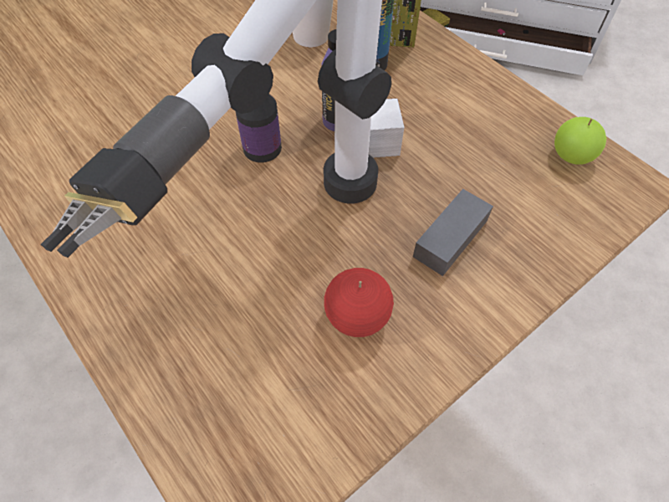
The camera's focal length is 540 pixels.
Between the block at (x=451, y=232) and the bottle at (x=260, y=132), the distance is 28.0 centimetres.
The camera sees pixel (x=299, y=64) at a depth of 87.8 centimetres.
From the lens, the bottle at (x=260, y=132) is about 71.6 centimetres away.
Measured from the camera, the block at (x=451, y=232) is 66.3 centimetres away.
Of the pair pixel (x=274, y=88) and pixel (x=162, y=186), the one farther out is pixel (x=274, y=88).
